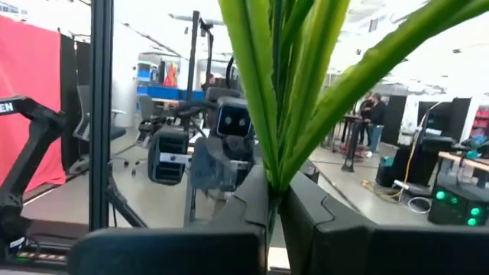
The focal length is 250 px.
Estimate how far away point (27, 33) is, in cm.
248.9
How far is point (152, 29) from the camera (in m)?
4.396
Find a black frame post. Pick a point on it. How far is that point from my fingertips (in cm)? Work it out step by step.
Where the fingertips would meet: at (267, 178), depth ~ 10.9 cm
Black frame post: at (102, 11), depth ~ 52.1 cm
Forward = object depth - fingertip depth = 52.1 - 10.9 = 41.2 cm
Right of the fingertips ~ -30.9 cm
Down from the fingertips ~ -28.3 cm
Total distance = sqrt(forward**2 + right**2 + down**2) = sqrt(41.2**2 + (-30.9)**2 + (-28.3)**2) = 58.8 cm
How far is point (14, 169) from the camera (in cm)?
62.7
